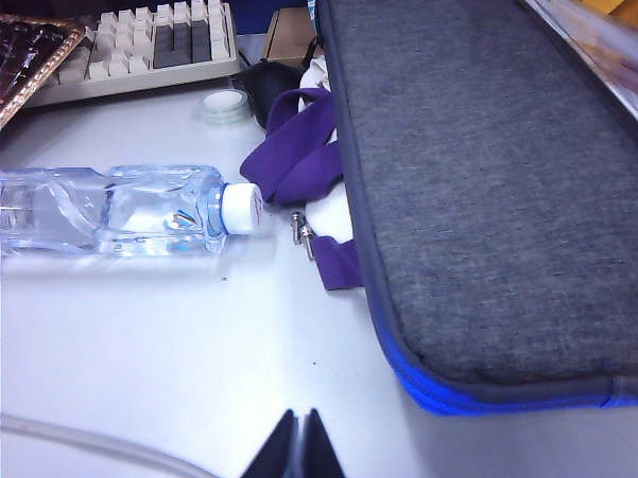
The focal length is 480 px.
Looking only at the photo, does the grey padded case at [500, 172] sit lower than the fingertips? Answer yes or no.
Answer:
No.
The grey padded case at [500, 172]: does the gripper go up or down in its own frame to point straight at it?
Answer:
The gripper should go down.
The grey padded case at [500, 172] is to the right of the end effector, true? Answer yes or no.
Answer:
Yes
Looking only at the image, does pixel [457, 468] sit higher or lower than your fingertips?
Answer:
In the image, pixel [457, 468] appears lower than the fingertips.
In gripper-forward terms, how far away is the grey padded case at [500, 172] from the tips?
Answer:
The grey padded case at [500, 172]: 16.7 centimeters.
